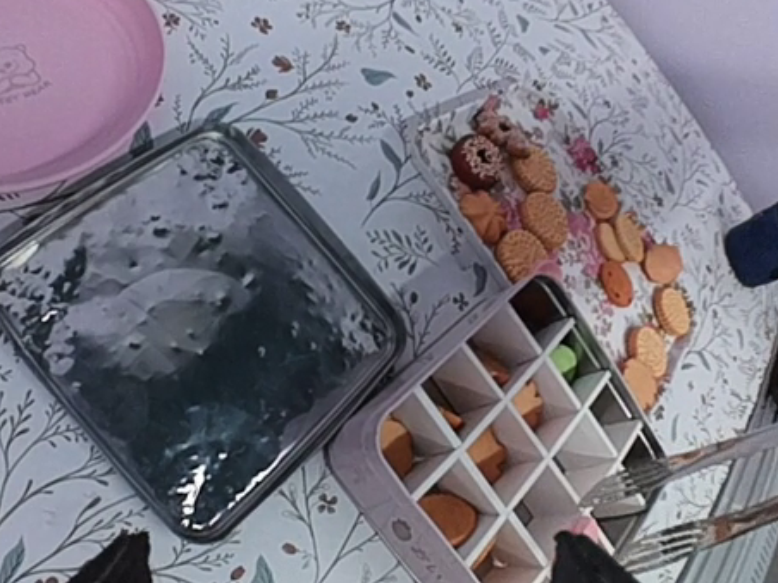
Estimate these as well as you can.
For someone behind the camera facing the same way, is the lid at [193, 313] on their right-hand side?
=> no
Suppose a camera move to centre the lid is too large. Which side of centre will the lid end up on, right or left?
=> right
